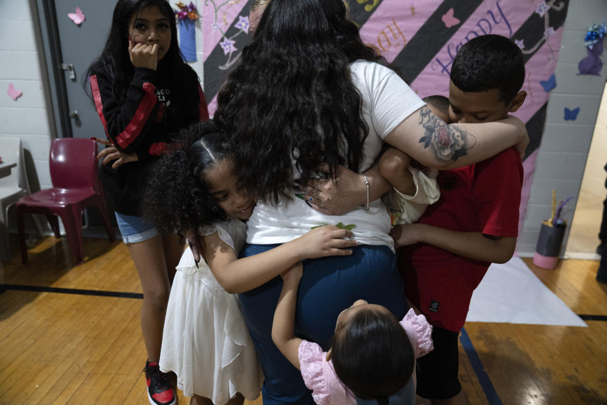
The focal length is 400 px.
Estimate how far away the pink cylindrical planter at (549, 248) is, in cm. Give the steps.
Endpoints: (556, 223), (545, 269)
Actual size ~ 37.8 cm
Size in the image = sqrt((556 - 545)**2 + (269 - 223)**2) = 47 px
Distance from the camera = focal length * actual size / size in the image = 400 * 37.8 / 47 = 321.7 cm
